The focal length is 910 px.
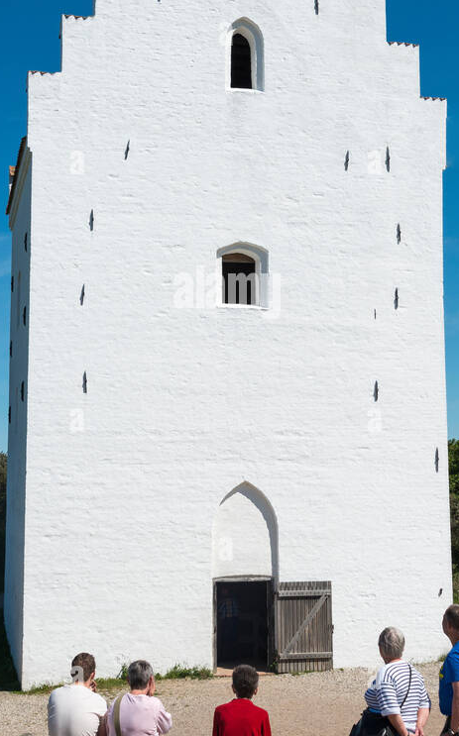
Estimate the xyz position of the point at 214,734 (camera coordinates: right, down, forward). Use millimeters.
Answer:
(-113, 2761, 6960)

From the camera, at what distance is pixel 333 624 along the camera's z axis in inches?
632

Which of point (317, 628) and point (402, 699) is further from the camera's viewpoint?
point (317, 628)

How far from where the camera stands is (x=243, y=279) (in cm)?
1655

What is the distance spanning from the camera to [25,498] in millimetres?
15106

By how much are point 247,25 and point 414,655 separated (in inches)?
469

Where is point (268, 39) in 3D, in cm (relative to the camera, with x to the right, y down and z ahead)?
(72, -610, 1669)

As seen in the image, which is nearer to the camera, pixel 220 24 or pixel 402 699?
pixel 402 699

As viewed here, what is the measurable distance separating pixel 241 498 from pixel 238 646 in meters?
3.15

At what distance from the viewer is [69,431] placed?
15.3 m

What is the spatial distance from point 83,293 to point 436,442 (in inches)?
275

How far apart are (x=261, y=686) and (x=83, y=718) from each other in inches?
326

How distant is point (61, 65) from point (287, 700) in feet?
36.7

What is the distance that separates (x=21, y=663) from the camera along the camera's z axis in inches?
585

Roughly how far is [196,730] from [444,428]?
24.5 ft

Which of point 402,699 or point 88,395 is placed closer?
point 402,699

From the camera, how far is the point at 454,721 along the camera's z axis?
267 inches

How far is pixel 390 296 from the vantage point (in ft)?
55.3

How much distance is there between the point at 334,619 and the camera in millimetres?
16087

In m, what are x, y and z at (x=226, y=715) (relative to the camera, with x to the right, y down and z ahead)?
(-0.02, 2.61, 6.93)

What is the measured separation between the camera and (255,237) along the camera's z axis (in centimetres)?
1632
